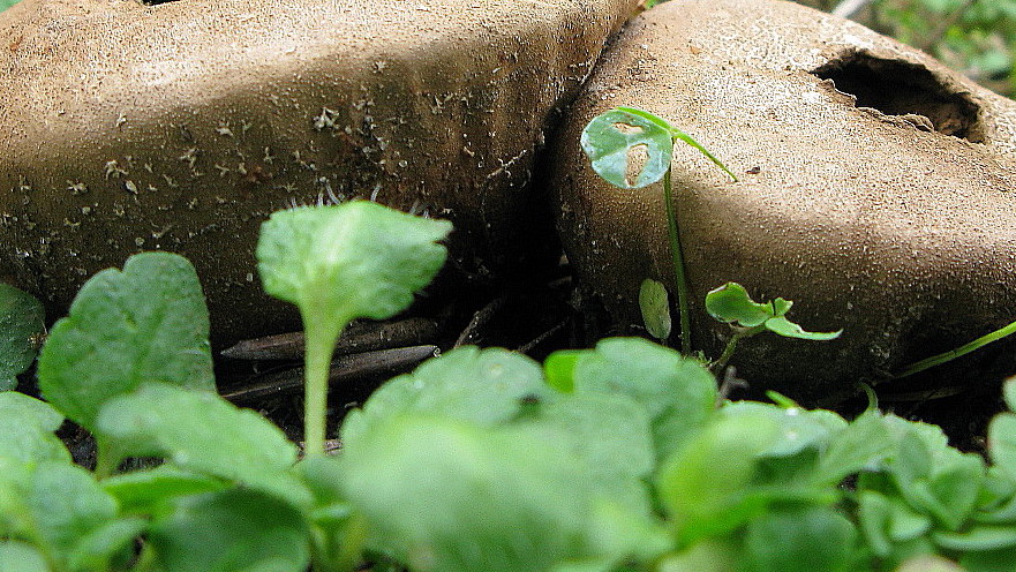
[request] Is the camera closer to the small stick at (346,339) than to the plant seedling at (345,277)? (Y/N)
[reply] N
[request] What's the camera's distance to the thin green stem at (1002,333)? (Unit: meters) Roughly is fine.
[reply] Looks like 0.17 m.
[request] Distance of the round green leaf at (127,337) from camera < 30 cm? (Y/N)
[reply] Y
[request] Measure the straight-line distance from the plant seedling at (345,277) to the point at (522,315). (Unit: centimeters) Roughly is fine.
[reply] Approximately 6 cm.
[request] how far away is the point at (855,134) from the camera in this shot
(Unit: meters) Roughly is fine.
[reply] Roughly 0.18 m.
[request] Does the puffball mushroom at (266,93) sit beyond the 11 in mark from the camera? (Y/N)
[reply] N
